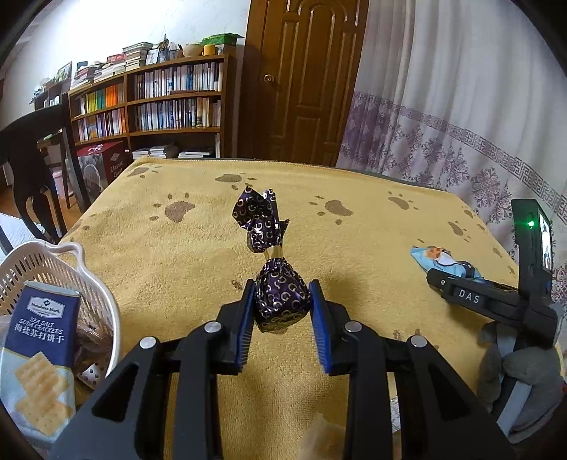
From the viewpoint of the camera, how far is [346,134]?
1.326m

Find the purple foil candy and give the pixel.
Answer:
(280, 297)

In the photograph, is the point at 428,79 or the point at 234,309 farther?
the point at 428,79

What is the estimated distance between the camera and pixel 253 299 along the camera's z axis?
4.08 inches

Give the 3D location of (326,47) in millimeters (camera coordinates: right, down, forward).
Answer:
(322, -1308, 1111)

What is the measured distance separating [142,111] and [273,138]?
1.066m

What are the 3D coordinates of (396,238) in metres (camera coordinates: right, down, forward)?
(0.161, 0.009, 0.277)

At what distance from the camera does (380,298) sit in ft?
0.644

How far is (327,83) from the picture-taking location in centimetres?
128.9

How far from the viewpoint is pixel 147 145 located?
4.771 feet

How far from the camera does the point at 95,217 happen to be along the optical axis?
0.681ft

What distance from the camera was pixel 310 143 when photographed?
5.162ft

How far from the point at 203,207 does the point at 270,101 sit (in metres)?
1.453

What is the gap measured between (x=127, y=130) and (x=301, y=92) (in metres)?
1.371

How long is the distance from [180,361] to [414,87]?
117.1 centimetres

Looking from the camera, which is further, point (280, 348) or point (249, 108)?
point (249, 108)

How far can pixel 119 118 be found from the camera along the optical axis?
4.030ft

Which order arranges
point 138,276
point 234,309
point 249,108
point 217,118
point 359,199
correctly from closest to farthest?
point 234,309
point 138,276
point 359,199
point 217,118
point 249,108
